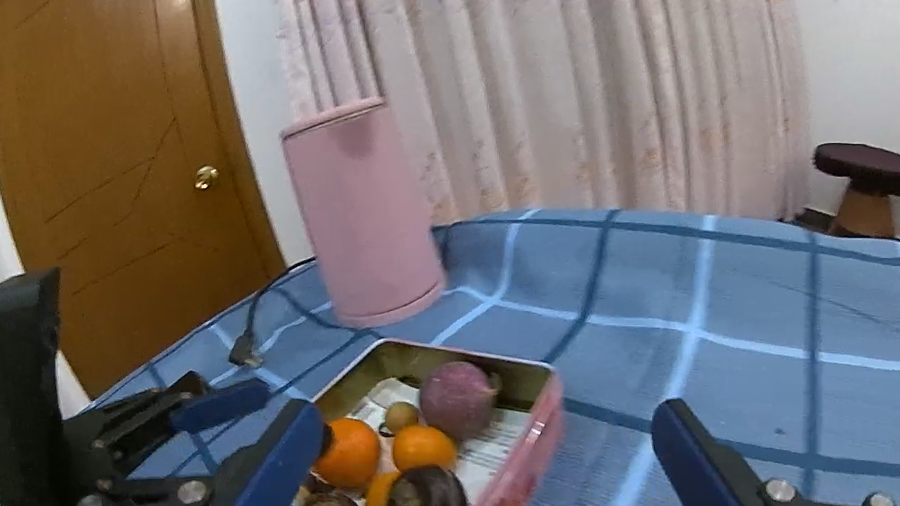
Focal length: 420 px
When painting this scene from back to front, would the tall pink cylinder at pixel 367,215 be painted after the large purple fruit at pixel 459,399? No
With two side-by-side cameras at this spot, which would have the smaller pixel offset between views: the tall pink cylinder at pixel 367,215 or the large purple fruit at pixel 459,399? The tall pink cylinder
